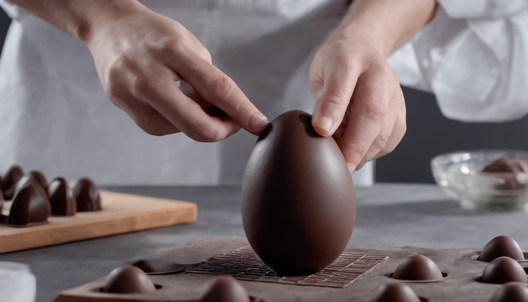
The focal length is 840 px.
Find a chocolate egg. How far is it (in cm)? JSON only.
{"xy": [297, 197], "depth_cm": 77.9}
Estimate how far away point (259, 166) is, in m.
0.799
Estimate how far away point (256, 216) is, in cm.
79.4
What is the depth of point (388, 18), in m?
1.108
